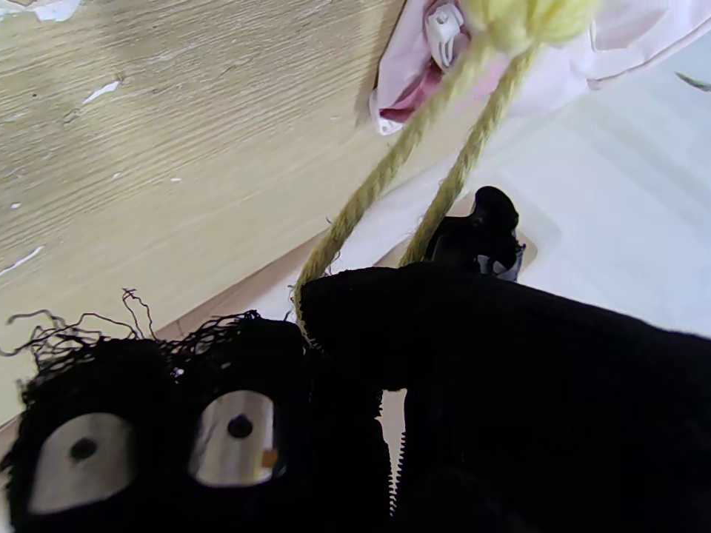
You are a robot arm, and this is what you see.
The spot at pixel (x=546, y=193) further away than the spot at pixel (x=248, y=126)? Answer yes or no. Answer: Yes.
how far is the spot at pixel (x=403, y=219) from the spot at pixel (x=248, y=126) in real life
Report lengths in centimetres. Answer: Around 31.2 centimeters.
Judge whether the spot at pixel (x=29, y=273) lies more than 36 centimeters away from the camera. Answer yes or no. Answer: No.
